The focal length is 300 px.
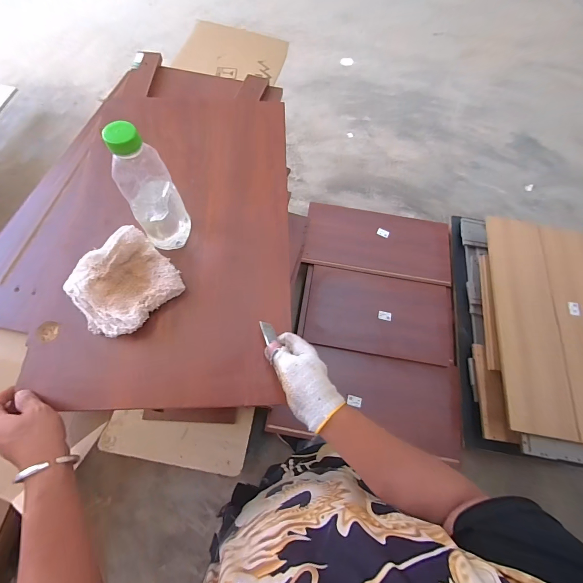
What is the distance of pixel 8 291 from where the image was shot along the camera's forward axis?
1.748 ft

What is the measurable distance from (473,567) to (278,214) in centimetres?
53.9

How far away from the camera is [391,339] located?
1438 millimetres

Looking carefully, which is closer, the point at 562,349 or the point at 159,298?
the point at 159,298

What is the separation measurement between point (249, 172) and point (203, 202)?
11.7 cm

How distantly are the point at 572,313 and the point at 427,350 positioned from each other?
63.7 centimetres

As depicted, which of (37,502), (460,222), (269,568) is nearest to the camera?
(269,568)

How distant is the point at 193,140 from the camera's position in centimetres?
65.7

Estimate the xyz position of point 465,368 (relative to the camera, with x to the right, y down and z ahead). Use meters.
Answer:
(0.791, 0.352, 1.385)

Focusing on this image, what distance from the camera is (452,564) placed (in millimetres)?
248

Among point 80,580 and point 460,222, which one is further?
point 460,222

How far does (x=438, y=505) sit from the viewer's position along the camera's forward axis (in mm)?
381

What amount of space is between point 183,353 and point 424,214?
1708 mm

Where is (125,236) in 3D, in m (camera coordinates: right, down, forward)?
(-0.281, -0.093, 0.515)

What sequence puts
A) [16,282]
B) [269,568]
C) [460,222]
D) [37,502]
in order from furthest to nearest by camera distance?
[460,222] > [16,282] > [37,502] > [269,568]

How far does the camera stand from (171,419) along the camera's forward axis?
3.745 ft

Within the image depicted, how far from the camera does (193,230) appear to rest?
574mm

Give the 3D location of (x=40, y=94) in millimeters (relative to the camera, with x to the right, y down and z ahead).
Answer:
(-1624, -1272, 1966)

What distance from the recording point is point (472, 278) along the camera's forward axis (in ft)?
4.992

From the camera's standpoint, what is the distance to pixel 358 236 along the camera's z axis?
160.5 cm

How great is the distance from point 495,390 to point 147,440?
142.6 centimetres

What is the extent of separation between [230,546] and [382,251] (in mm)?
1441

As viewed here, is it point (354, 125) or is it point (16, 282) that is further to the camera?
point (354, 125)
